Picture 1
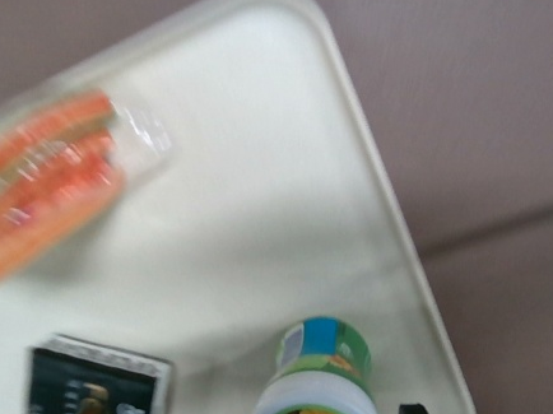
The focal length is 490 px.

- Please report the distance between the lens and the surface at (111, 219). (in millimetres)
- In camera coordinates, the surface at (111, 219) has a depth of 269 mm.
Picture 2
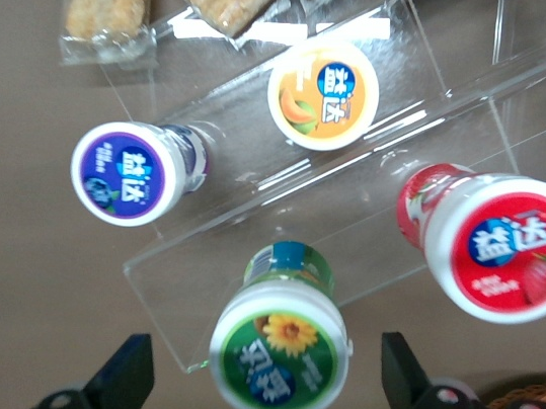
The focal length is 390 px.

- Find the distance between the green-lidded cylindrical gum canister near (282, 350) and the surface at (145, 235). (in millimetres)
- The 3D distance between the green-lidded cylindrical gum canister near (282, 350) and the surface at (145, 235) comes to 277 mm.
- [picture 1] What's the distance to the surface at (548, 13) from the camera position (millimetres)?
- The surface at (548, 13) lies at roughly 225 mm from the camera.
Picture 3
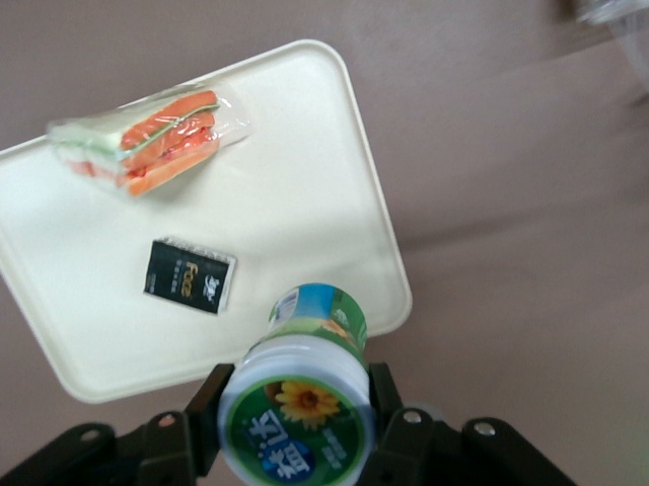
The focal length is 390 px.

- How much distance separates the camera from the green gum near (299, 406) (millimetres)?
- The green gum near (299, 406) lies at roughly 124 mm from the camera.
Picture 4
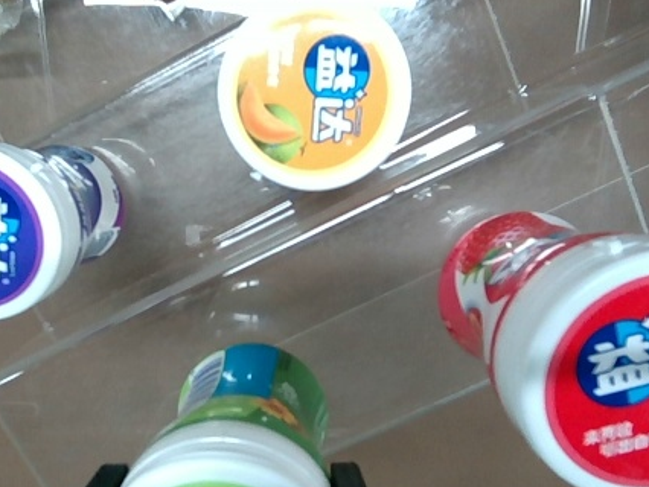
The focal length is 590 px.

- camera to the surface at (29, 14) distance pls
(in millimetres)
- The distance from the camera to the surface at (29, 14) is 315 mm.
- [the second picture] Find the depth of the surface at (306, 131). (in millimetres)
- The surface at (306, 131) is at a depth of 195 mm.
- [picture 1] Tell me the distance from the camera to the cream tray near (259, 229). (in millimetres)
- The cream tray near (259, 229) lies at roughly 258 mm from the camera.
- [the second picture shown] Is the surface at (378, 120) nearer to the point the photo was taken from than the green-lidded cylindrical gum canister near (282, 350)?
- No.
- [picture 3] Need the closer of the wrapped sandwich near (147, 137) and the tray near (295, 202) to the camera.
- Out of the wrapped sandwich near (147, 137) and the tray near (295, 202), closest to the camera is the wrapped sandwich.
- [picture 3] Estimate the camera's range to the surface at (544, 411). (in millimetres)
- The camera sees the surface at (544, 411) at a depth of 394 mm.
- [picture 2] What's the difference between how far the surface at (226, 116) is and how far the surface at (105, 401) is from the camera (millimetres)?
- Subtracting the depth of the surface at (105, 401) from that of the surface at (226, 116) gives 253 mm.
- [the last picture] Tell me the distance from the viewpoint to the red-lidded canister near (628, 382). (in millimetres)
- From where the picture was taken, the red-lidded canister near (628, 382) is about 120 mm away.
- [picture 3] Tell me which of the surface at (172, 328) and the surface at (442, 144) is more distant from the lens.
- Given the surface at (172, 328) and the surface at (442, 144), the farther one from the lens is the surface at (172, 328).
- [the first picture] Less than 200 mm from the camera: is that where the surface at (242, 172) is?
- No.
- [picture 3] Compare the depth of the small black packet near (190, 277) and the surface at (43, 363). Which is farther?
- Between the small black packet near (190, 277) and the surface at (43, 363), the one lying at greater depth is the surface at (43, 363).
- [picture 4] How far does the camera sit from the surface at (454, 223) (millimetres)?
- Looking through the camera, the surface at (454, 223) is about 207 mm away.
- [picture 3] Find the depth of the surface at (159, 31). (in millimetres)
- The surface at (159, 31) is at a depth of 330 mm.
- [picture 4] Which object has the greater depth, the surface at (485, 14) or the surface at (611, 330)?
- Comparing how far the surface at (485, 14) and the surface at (611, 330) are from the camera, the farther is the surface at (485, 14).
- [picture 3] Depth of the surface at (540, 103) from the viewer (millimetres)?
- From the look of it, the surface at (540, 103) is 322 mm from the camera.
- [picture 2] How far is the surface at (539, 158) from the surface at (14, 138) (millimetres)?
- The surface at (14, 138) lies at a distance from the surface at (539, 158) of about 498 mm.
